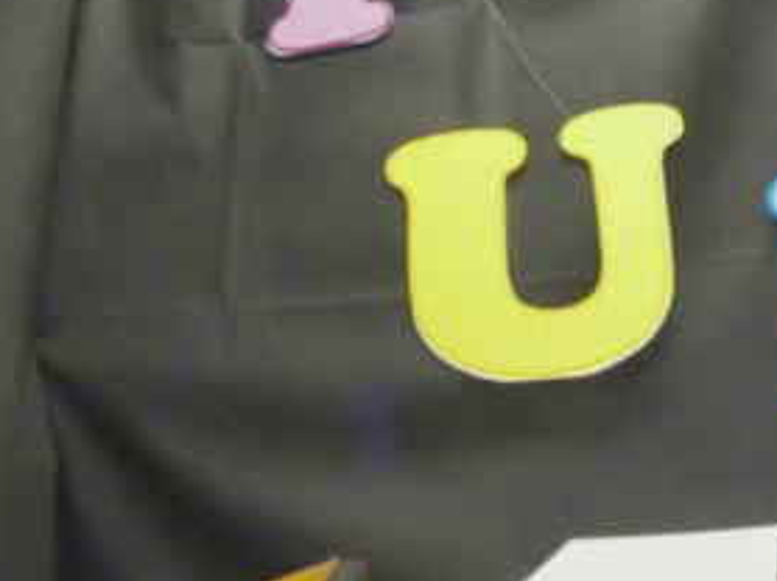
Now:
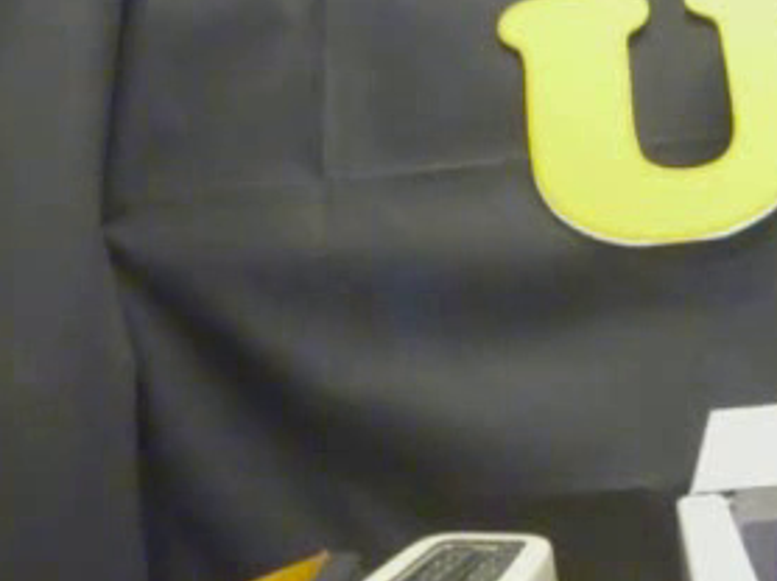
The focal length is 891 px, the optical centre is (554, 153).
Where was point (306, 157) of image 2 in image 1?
[209, 286]
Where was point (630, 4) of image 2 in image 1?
[507, 145]
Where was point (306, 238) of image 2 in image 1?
[206, 361]
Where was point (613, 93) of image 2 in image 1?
[488, 234]
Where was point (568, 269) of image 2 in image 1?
[447, 399]
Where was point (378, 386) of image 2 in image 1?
[266, 501]
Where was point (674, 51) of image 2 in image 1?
[550, 191]
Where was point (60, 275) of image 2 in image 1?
out of view
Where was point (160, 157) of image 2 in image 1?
[85, 280]
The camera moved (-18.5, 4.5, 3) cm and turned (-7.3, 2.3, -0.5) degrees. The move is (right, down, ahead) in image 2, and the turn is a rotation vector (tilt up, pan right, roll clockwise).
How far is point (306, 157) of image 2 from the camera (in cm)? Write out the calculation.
Match in image 1: (209, 286)
Lens distortion: too large to triangulate
Depth by eye: about 102.4 cm
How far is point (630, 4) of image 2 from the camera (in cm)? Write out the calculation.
Match in image 1: (507, 145)
Lens distortion: too large to triangulate
Depth by eye: about 103.5 cm
